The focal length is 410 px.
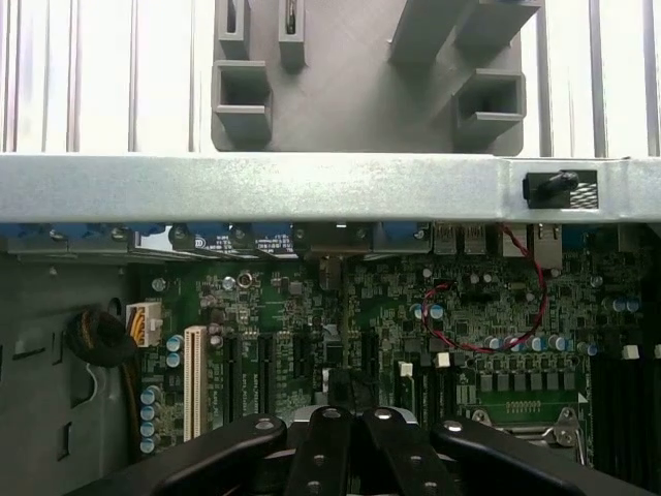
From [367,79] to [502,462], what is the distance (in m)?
0.243

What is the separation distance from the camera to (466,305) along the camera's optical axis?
249 millimetres

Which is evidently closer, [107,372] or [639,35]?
[107,372]

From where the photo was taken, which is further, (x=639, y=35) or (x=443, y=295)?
(x=639, y=35)

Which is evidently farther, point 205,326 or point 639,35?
point 639,35

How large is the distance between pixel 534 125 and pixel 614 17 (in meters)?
0.103

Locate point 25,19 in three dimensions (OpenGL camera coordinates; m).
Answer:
(-0.201, 0.155, -0.266)

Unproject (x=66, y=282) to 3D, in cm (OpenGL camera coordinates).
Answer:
(-11.7, -1.3, -17.9)

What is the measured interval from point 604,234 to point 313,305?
0.184 m

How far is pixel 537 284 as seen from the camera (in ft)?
0.828

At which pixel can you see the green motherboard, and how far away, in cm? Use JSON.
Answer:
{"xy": [310, 320], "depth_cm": 24.6}

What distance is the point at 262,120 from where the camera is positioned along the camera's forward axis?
0.768 ft

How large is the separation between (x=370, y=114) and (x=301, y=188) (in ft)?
0.616

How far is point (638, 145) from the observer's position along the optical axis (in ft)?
0.926

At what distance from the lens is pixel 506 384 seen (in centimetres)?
24.1

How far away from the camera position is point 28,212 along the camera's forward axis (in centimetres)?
9.5

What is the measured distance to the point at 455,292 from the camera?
9.79 inches

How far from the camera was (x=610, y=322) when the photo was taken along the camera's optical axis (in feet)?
0.835
